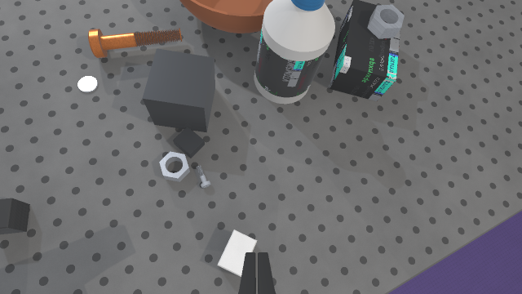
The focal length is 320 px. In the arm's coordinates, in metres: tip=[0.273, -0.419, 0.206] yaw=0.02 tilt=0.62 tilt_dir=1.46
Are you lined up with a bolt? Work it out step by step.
Bolt: pixel (202, 177)
Spot straight below the gripper: (242, 271)
Gap right in the image: about -0.041 m
Gap up in the image: about 0.089 m
Image right, in the arm's axes = (cos(yaw), sin(yaw)) = (cos(0.02), sin(0.02)) = (1.000, 0.020)
Image up, in the arm's axes = (-sin(yaw), cos(yaw)) = (-0.020, 1.000)
Move = gap right * image right + gap up * image up = -0.041 * (1.000, 0.020) + 0.089 * (-0.020, 1.000) = (-0.043, 0.088) m
New position = tip + move = (0.273, -0.419) + (-0.043, 0.088) = (0.230, -0.331) m
Distance to move = sqrt((-0.043)^2 + 0.088^2) = 0.098 m
Lined up (within 0.02 m)? 0.098 >= 0.02, so no
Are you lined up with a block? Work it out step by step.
Block: pixel (236, 252)
Spot straight below the gripper: (242, 271)
Gap right in the image: about -0.007 m
Gap up in the image: about 0.016 m
Image right, in the arm's axes = (cos(yaw), sin(yaw)) = (cos(0.02), sin(0.02)) = (1.000, 0.020)
Image up, in the arm's axes = (-sin(yaw), cos(yaw)) = (-0.020, 1.000)
Move = gap right * image right + gap up * image up = -0.007 * (1.000, 0.020) + 0.016 * (-0.020, 1.000) = (-0.007, 0.016) m
New position = tip + move = (0.273, -0.419) + (-0.007, 0.016) = (0.266, -0.403) m
Distance to move = sqrt((-0.007)^2 + 0.016^2) = 0.017 m
Lined up (within 0.02 m)? 0.017 < 0.02, so yes
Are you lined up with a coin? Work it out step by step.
Coin: pixel (87, 84)
Spot straight below the gripper: (242, 271)
Gap right in the image: about -0.172 m
Gap up in the image: about 0.192 m
Image right, in the arm's axes = (cos(yaw), sin(yaw)) = (cos(0.02), sin(0.02)) = (1.000, 0.020)
Image up, in the arm's axes = (-sin(yaw), cos(yaw)) = (-0.020, 1.000)
Move = gap right * image right + gap up * image up = -0.172 * (1.000, 0.020) + 0.192 * (-0.020, 1.000) = (-0.176, 0.189) m
New position = tip + move = (0.273, -0.419) + (-0.176, 0.189) = (0.097, -0.230) m
Distance to move = sqrt((-0.176)^2 + 0.189^2) = 0.258 m
Lined up (within 0.02 m)? 0.258 >= 0.02, so no
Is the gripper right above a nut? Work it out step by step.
Nut: pixel (173, 158)
Spot straight below the gripper: (242, 271)
Gap right in the image: about -0.072 m
Gap up in the image: about 0.107 m
Image right, in the arm's axes = (cos(yaw), sin(yaw)) = (cos(0.02), sin(0.02)) = (1.000, 0.020)
Image up, in the arm's axes = (-sin(yaw), cos(yaw)) = (-0.020, 1.000)
Move = gap right * image right + gap up * image up = -0.072 * (1.000, 0.020) + 0.107 * (-0.020, 1.000) = (-0.074, 0.106) m
New position = tip + move = (0.273, -0.419) + (-0.074, 0.106) = (0.199, -0.313) m
Distance to move = sqrt((-0.074)^2 + 0.106^2) = 0.129 m
Lined up (within 0.02 m)? 0.129 >= 0.02, so no
